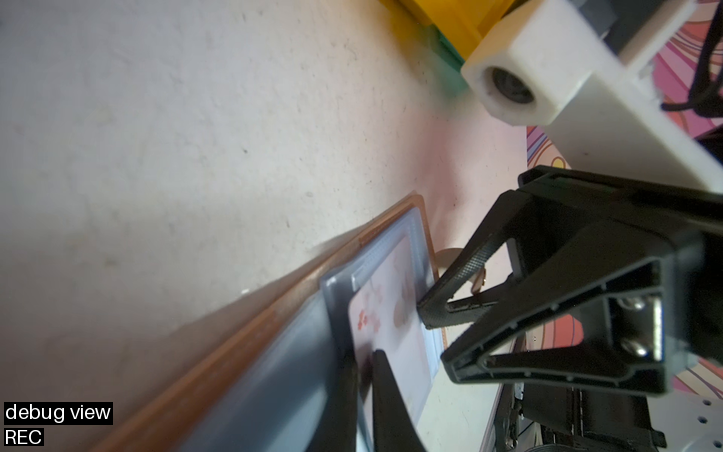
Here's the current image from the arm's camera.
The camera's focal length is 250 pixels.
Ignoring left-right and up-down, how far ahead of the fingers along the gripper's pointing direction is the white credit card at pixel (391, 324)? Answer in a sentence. The along-axis distance from the fingertips to the white credit card at pixel (391, 324) works out to 2.3 cm.
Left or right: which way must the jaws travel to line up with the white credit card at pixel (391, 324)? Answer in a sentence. Relative to the gripper, the white credit card at pixel (391, 324) is on the right.
